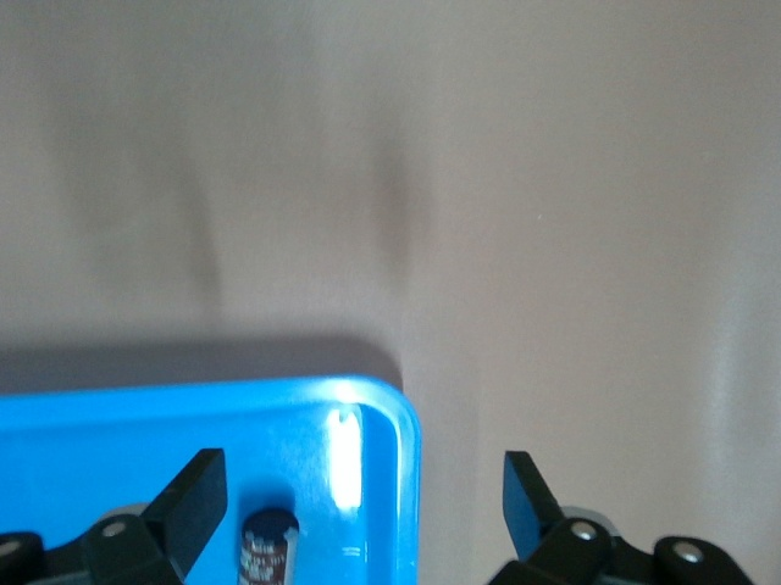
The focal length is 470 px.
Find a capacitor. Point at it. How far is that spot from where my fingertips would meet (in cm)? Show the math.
Where the fingertips would meet: at (364, 476), depth ≈ 16.4 cm
Capacitor: at (270, 530), depth ≈ 24.0 cm
Forward = object depth - fingertip depth = 24.0 - 16.4 = 7.6 cm
Right of the fingertips ≈ -5.3 cm
Down from the fingertips ≈ 5.7 cm
Straight-line distance = √(forward² + right² + down²) = √(7.6² + (-5.3)² + 5.7²) = 10.9 cm
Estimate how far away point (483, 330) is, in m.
0.262
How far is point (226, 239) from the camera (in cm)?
22.3
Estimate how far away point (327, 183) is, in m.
0.226
